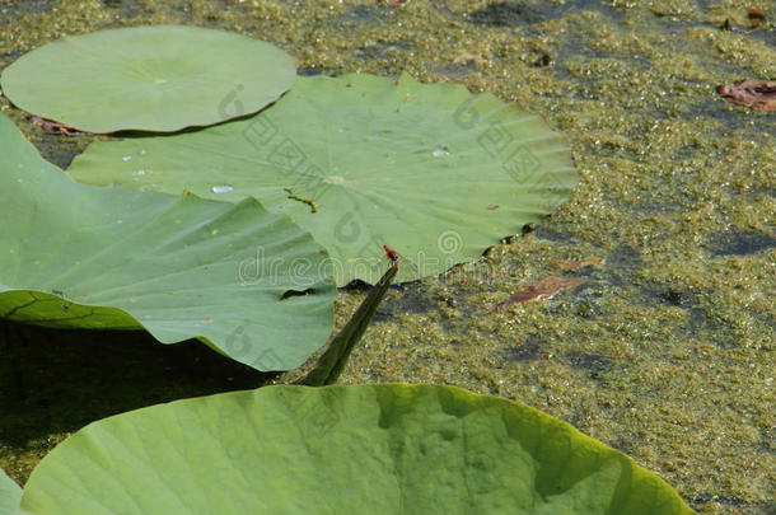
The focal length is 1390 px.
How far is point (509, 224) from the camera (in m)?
1.350
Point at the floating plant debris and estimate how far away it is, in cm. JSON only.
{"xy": [540, 290], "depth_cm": 129.6}
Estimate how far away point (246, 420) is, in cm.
98.5
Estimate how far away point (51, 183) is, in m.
1.220
